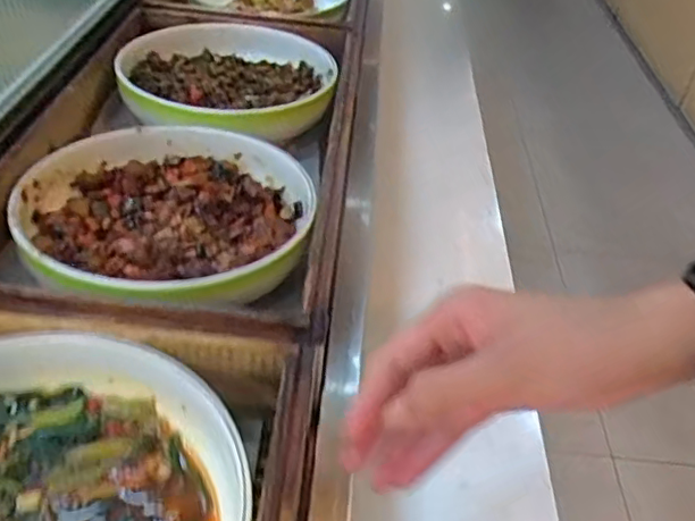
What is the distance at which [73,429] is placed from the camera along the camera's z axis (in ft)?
1.40

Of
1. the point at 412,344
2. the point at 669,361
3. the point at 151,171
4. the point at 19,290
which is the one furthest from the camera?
the point at 151,171

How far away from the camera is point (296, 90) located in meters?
0.83

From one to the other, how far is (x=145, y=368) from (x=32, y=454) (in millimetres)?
80

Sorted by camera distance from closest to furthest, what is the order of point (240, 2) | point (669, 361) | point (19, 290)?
1. point (669, 361)
2. point (19, 290)
3. point (240, 2)

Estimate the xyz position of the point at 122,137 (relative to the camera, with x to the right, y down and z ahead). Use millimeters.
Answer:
(-218, -118, 654)

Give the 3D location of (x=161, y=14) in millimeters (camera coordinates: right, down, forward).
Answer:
(-244, -324, 892)

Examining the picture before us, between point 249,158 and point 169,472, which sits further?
point 249,158

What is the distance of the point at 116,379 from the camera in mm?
436

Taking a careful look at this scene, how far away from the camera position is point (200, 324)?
45.4 cm

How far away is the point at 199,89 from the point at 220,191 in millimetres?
218

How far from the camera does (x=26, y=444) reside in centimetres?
40.4

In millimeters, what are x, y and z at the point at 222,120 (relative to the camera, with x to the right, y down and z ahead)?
(-127, -141, 683)

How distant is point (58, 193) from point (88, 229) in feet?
0.20

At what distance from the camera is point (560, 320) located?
329 millimetres

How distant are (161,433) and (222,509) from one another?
82 millimetres

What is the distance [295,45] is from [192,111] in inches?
9.54

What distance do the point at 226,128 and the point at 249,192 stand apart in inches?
3.04

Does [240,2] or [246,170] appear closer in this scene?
[246,170]

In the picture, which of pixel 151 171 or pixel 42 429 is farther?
pixel 151 171

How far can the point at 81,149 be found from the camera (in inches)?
24.97

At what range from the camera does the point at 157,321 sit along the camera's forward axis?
0.45 metres

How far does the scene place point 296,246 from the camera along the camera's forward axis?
1.762 ft
